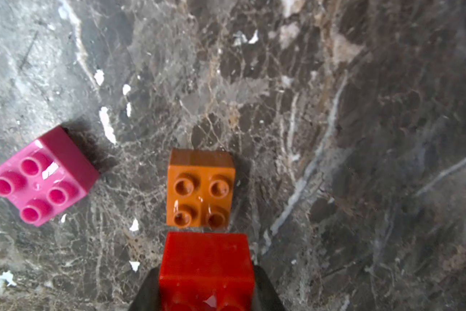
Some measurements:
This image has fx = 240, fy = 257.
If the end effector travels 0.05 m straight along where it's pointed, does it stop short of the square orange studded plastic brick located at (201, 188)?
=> No
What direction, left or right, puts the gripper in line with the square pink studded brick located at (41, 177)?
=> Left
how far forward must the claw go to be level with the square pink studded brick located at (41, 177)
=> 1.1 in
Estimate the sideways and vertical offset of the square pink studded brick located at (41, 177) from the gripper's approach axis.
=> Left: 2.9 in, up: 1.0 in
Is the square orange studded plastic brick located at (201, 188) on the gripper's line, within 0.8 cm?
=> No
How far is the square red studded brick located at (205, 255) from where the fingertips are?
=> 0.6 in
